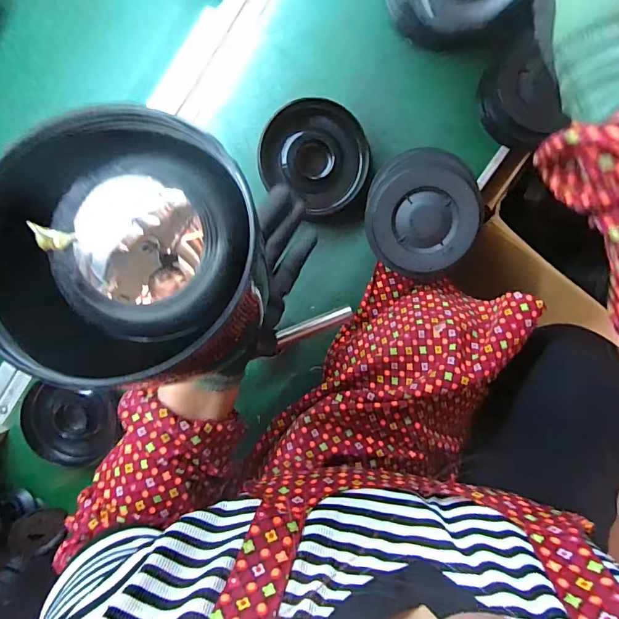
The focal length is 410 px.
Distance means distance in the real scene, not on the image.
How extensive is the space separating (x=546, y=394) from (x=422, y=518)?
0.221m

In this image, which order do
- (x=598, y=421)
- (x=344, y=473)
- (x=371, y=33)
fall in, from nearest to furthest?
(x=344, y=473), (x=598, y=421), (x=371, y=33)

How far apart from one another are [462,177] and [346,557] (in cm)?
37.1

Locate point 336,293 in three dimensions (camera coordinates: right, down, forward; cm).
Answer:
(3.5, -2.1, 52.9)

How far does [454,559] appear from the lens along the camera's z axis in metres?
0.269

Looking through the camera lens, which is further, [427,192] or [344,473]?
[427,192]

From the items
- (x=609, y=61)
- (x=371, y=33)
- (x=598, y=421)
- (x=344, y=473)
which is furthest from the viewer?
(x=371, y=33)

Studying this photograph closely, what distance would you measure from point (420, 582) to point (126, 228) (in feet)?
0.887

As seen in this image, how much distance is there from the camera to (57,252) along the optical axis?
0.196 metres

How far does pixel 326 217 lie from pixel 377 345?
0.548ft

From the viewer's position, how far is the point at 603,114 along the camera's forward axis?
0.271 metres

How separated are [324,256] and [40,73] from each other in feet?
1.330

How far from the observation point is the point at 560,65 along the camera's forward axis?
0.919ft

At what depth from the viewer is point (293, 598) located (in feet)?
0.789

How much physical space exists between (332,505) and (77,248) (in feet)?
0.778

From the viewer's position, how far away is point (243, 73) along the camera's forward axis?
50.1cm

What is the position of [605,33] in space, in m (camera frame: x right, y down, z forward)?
(0.186, -0.173, 0.261)

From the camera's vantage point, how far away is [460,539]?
0.280m

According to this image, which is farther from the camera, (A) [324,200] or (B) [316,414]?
(A) [324,200]

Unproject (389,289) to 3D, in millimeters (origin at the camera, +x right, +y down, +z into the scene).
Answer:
(99, -25, 514)

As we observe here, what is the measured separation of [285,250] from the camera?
0.393 m

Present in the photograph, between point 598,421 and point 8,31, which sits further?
point 8,31

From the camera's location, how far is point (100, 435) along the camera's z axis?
54.3cm
